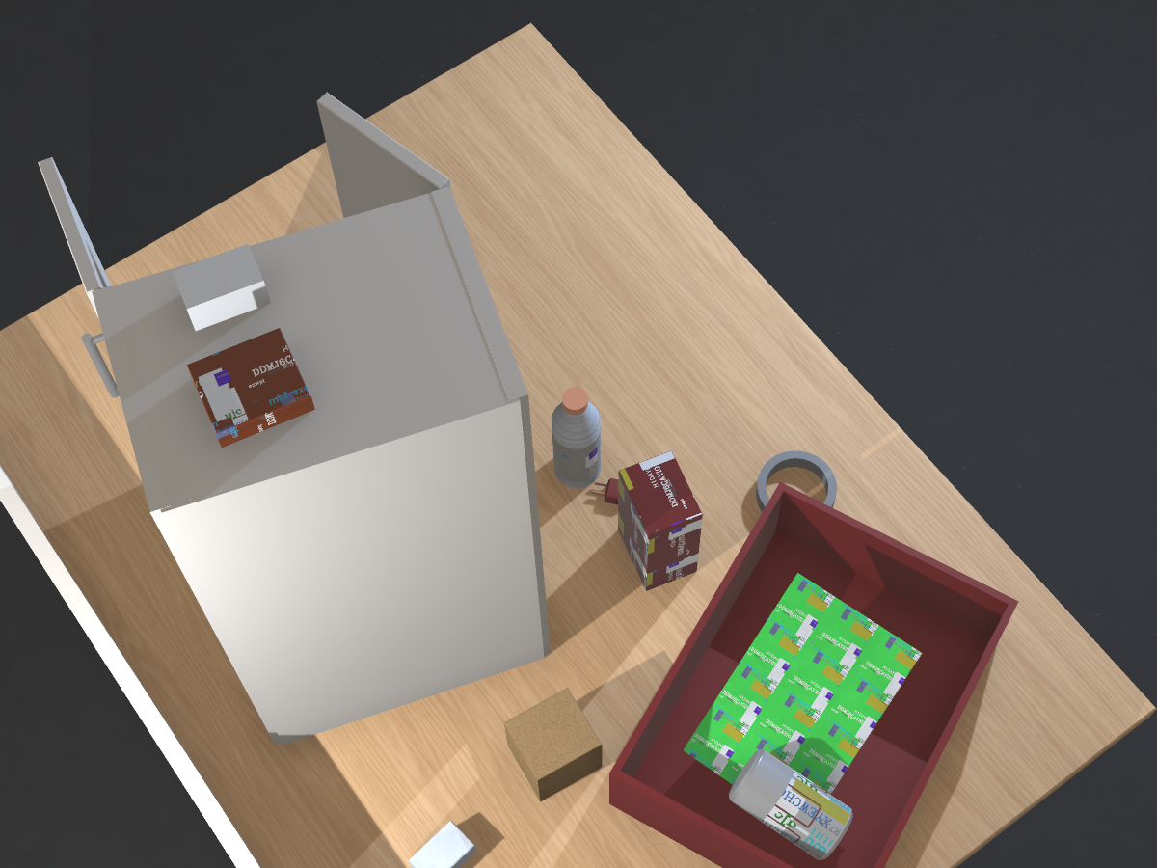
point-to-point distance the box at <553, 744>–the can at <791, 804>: 27 cm
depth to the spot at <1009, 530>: 312 cm
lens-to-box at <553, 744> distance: 203 cm
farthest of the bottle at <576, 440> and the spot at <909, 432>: The spot at <909, 432>
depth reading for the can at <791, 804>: 196 cm
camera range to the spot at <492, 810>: 209 cm
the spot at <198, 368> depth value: 158 cm
